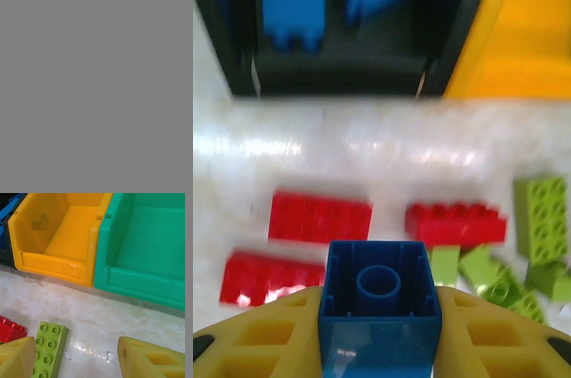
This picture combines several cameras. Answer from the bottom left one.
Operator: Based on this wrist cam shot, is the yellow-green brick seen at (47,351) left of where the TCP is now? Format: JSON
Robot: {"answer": true}
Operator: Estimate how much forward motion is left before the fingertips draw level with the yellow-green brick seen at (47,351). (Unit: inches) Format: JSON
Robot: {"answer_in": 2.1}
